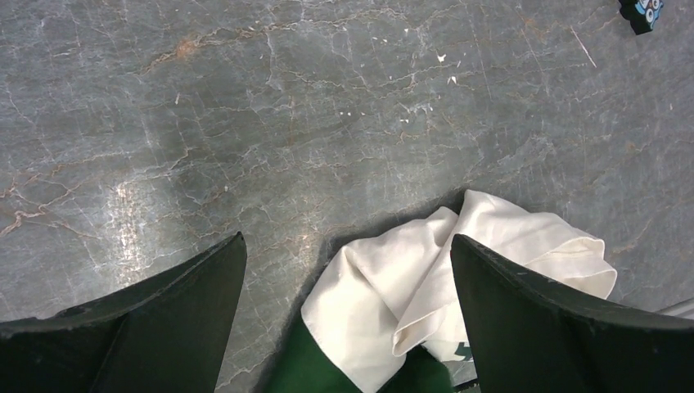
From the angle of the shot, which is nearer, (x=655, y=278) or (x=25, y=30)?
(x=25, y=30)

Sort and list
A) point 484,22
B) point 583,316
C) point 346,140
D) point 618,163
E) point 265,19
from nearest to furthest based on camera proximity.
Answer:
point 583,316 → point 265,19 → point 346,140 → point 484,22 → point 618,163

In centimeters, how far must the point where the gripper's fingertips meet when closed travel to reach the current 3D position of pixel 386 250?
15.2

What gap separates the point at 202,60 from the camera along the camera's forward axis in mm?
257

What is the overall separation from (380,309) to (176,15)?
27.2 cm

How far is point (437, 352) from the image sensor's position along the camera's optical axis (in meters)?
0.32

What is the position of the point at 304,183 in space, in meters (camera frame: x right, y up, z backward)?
(-0.040, 0.011, -0.297)

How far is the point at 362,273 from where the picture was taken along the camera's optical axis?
0.29 meters

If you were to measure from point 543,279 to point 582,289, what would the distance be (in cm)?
30.5

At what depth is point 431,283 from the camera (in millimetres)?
282

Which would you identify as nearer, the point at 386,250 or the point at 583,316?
the point at 583,316

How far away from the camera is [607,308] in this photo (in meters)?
0.07

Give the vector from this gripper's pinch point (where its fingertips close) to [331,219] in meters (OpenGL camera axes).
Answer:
(-0.016, -0.001, -0.161)

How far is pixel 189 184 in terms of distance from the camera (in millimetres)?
259

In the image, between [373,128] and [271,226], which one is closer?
[271,226]

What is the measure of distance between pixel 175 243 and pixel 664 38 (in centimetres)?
70.5

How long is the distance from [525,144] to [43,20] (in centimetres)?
43.8

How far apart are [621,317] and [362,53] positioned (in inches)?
11.47

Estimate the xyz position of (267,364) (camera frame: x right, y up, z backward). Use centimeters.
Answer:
(-7.2, -14.0, -29.4)

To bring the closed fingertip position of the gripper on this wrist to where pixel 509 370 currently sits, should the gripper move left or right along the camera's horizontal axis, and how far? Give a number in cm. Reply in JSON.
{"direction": "right", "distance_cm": 4.4}

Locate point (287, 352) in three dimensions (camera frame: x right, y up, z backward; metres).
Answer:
(-0.055, -0.130, -0.295)

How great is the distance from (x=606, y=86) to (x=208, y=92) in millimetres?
498

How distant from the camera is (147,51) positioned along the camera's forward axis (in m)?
0.24

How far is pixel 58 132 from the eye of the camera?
224 mm

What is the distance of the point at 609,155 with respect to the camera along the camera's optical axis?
0.48m

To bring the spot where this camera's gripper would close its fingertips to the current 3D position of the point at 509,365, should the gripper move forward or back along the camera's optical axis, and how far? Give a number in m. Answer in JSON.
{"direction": "back", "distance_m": 0.056}

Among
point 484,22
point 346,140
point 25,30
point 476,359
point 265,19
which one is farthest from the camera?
point 484,22
